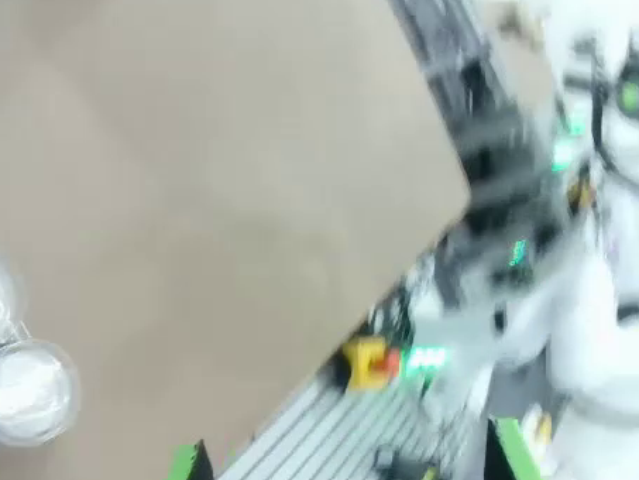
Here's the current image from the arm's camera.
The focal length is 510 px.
**Question:** Estimate the distance between the camera and the spot at (302, 359). Use cm. No need to be exact. Digits only.
**Answer:** 59

**Question:** Which object has the greater depth, the spot at (556, 218) or the spot at (161, 280)?
**Answer:** spot at (556, 218)

**Question:** Depth reading at the spot at (126, 254) in cm? No need to be exact. Digits only.
**Answer:** 45

